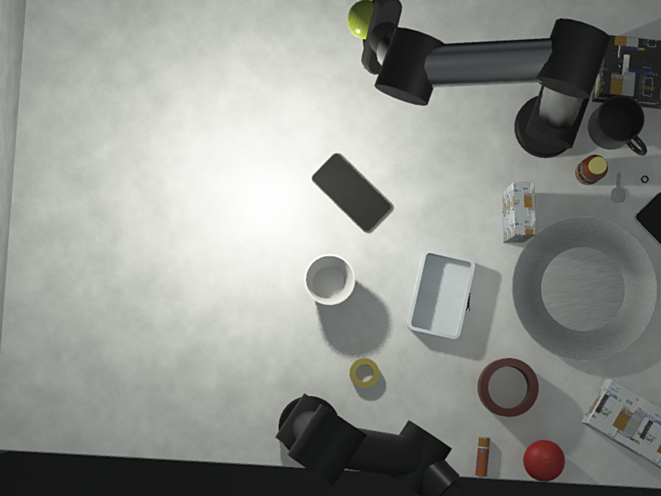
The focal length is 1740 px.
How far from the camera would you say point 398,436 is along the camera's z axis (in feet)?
9.033

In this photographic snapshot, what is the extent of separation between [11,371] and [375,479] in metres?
1.080

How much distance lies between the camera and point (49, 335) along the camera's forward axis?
123.93 inches

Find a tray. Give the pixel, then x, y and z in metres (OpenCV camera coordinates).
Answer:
[440, 294], at (0.200, 0.085, 3.166)

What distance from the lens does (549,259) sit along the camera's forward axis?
3173 mm

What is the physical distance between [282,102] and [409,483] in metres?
0.792

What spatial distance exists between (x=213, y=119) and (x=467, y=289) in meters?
0.556

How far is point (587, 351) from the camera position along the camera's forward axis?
3.149 m

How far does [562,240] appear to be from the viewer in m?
3.172

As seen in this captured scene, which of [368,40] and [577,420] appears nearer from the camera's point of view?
[368,40]

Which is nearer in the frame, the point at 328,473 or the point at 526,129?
the point at 328,473

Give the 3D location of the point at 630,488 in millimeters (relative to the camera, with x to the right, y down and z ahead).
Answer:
(677, 542, 3939)

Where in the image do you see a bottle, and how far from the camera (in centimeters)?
[591,169], 308.3 centimeters

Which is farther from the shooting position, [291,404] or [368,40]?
[291,404]

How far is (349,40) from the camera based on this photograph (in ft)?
10.504

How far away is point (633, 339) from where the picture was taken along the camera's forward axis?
3147mm

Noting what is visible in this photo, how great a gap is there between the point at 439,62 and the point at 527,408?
77.0 cm

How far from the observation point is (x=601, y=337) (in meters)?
3.160

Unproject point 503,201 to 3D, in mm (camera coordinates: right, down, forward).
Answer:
(313, -85, 3158)
